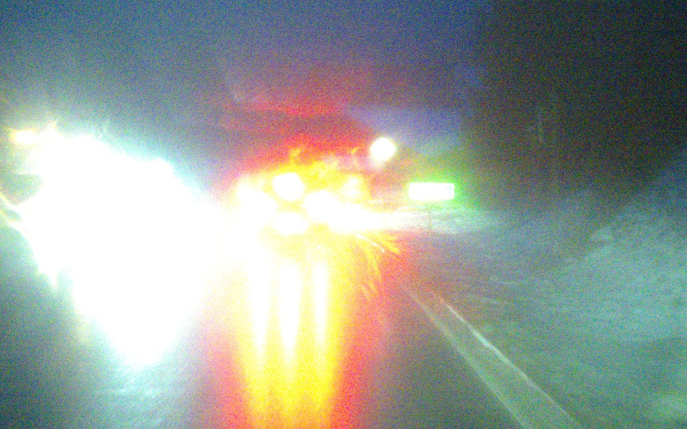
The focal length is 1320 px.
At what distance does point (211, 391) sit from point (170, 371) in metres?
0.91

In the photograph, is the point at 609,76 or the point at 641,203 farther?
the point at 609,76

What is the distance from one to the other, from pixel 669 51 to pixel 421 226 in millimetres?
9314

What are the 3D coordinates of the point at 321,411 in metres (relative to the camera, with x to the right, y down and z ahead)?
(-0.15, 1.33, 8.98)

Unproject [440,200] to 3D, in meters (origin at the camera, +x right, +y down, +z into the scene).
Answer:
(2.35, -0.35, 32.02)

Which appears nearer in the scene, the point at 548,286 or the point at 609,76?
the point at 548,286

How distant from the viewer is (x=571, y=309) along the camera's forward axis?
54.3 ft

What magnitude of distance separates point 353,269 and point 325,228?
9.84 ft

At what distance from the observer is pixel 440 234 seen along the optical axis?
3201 cm

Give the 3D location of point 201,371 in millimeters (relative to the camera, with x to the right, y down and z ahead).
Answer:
(-1192, 1306, 11062)

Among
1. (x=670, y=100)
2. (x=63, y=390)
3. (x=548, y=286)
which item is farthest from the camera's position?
(x=670, y=100)

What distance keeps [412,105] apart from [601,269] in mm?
12527

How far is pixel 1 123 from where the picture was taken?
36275 mm

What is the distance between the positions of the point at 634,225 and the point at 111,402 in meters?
13.4

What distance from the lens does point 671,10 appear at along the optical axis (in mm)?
22832

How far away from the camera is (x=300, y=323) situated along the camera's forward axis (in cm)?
2917

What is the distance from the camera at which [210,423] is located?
28.4 ft

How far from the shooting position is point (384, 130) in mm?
39944

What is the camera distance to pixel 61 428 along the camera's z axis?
8.47m

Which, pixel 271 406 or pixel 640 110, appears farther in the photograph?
pixel 640 110

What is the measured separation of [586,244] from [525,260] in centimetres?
336

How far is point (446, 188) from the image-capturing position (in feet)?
105

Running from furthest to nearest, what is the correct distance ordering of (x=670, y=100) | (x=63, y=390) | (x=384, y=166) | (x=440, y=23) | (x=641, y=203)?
(x=384, y=166) → (x=440, y=23) → (x=670, y=100) → (x=641, y=203) → (x=63, y=390)
